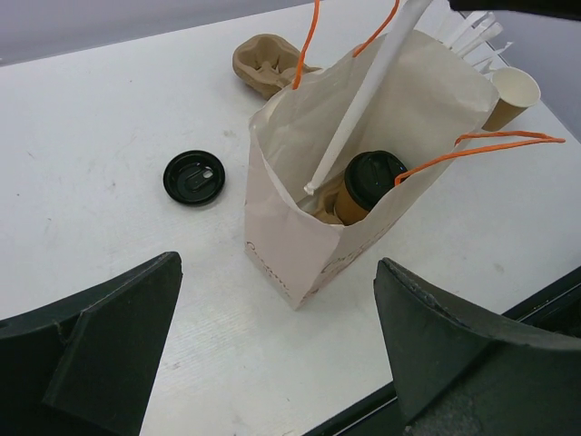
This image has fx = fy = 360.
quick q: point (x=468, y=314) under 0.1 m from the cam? Yes.
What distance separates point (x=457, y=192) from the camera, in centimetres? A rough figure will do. It's roughly 60 cm from the lens.
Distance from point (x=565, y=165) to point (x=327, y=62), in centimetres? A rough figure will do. It's about 48 cm.
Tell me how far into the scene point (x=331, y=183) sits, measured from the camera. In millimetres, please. 520 mm or so.
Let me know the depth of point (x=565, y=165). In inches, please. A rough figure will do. 26 in or so.
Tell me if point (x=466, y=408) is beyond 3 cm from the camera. Yes.
